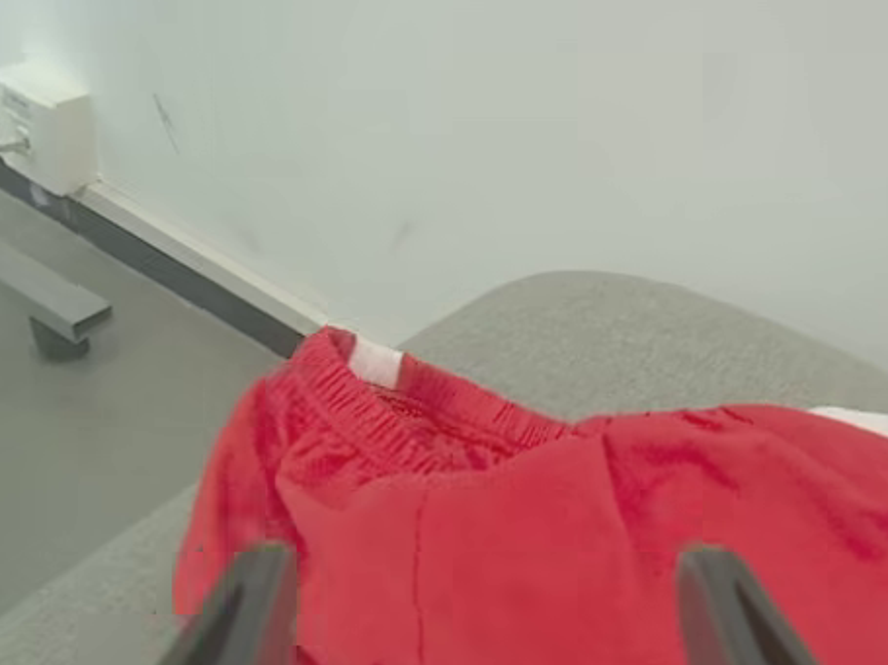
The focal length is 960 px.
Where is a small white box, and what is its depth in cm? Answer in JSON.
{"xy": [40, 108], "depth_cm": 84.9}
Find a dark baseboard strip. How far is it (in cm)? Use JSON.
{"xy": [67, 209], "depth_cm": 94.2}
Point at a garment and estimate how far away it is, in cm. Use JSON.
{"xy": [483, 521], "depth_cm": 24.2}
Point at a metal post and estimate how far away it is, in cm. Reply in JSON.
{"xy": [67, 307], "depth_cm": 80.5}
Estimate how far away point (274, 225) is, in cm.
79.9
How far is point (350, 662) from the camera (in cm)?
20.5
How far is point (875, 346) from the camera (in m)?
0.55
